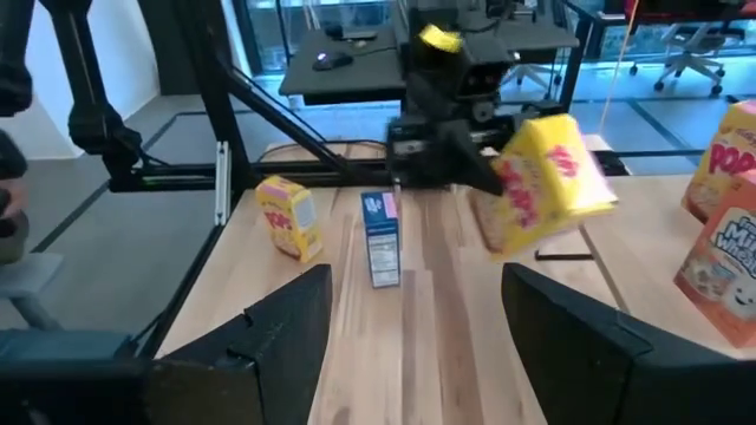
Q: by how far is the orange box seen at (x=715, y=278) above or below the gripper axis in the wrist cam image
A rough figure will do.
A: It's 10 cm down.
Q: Test item: indicate whether the orange box seen at (x=715, y=278) is located left or right of the gripper.
A: Right, as far as I can tell.
Q: gripper pushed 9 cm where it points... still short of the orange box seen at (x=715, y=278)? (yes/no)
A: Yes.
Q: does the gripper need to shift left to line up with the yellow cereal box seen at (x=285, y=198)
(yes/no)
A: Yes.
